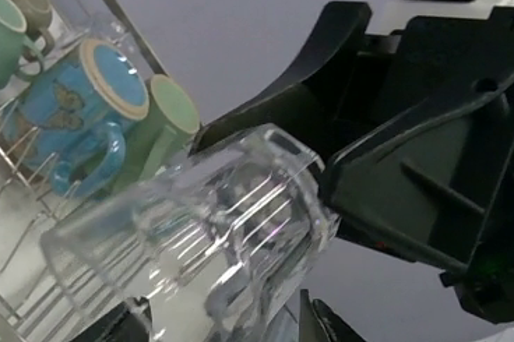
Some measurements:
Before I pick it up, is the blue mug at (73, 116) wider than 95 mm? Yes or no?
yes
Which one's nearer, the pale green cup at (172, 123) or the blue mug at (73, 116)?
the blue mug
